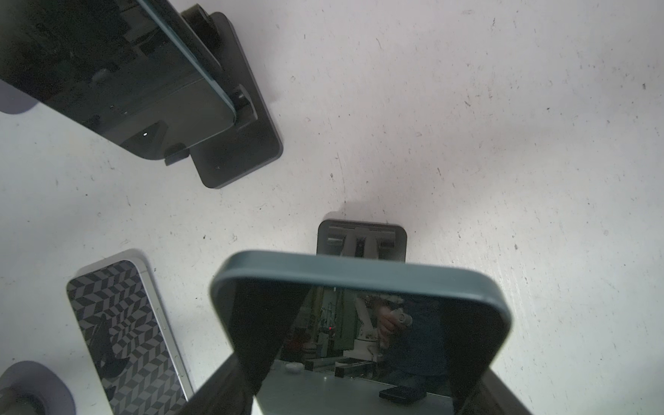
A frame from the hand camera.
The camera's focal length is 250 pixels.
Let me know the depth of the point at [579, 230].
Answer:
7.1 inches
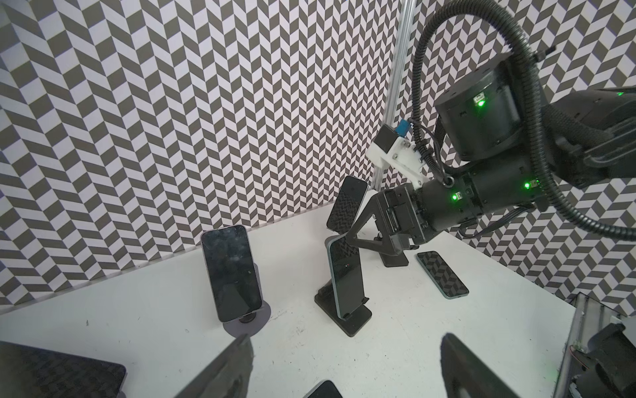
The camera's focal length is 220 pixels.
Let me know the depth of the point at [511, 179].
Answer:
8.1 inches
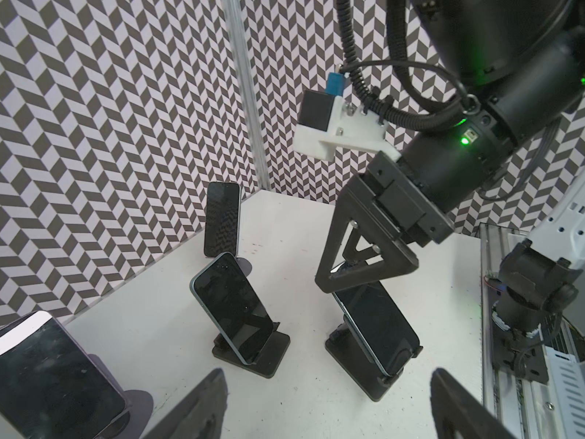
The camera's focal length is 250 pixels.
Let me know the depth of the point at [567, 85].
Answer:
4.8 inches
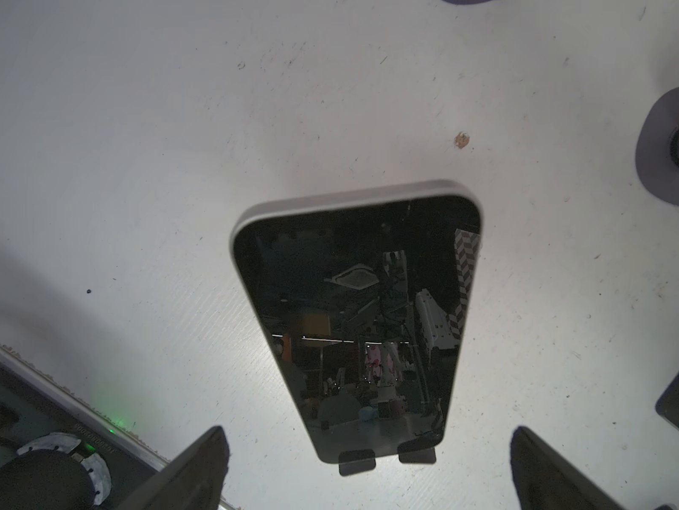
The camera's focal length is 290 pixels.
Let me know the depth of the point at [153, 27].
Answer:
8.6 inches
